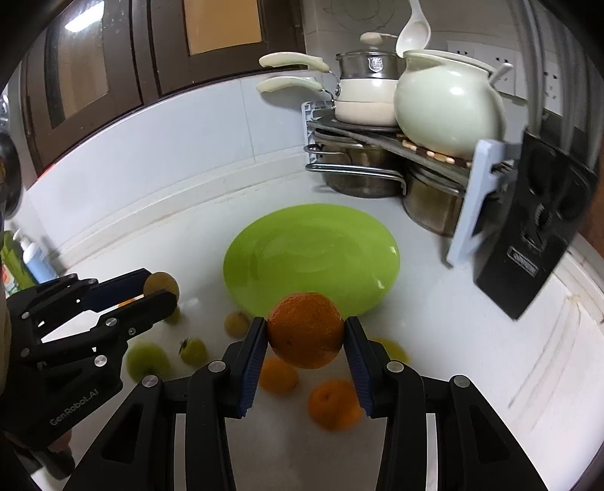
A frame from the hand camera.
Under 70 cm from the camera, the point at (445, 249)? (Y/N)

Y

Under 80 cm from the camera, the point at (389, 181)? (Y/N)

Y

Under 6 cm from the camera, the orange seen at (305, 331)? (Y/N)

N

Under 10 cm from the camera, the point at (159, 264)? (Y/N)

N

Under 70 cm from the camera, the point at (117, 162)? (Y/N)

Y

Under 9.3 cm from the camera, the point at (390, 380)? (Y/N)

Y

